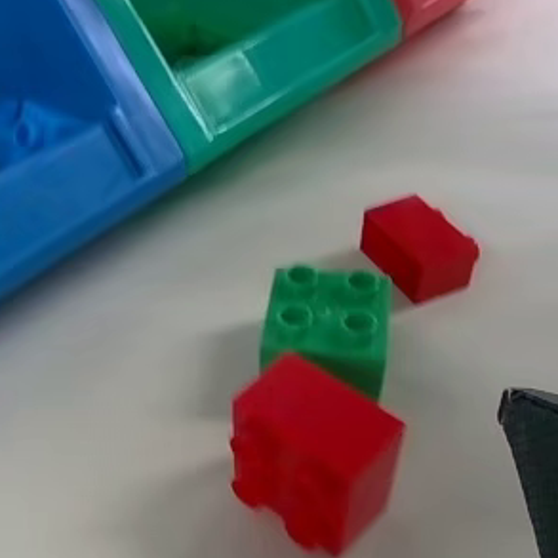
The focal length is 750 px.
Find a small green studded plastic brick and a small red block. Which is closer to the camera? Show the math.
Small green studded plastic brick: pixel (330, 317), depth ≈ 20.3 cm
Small red block: pixel (317, 446), depth ≈ 15.9 cm
Compare the depths: 15.9 < 20.3
Closer: small red block
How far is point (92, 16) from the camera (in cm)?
23.0
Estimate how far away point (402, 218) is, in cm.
23.9
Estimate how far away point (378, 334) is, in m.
0.20
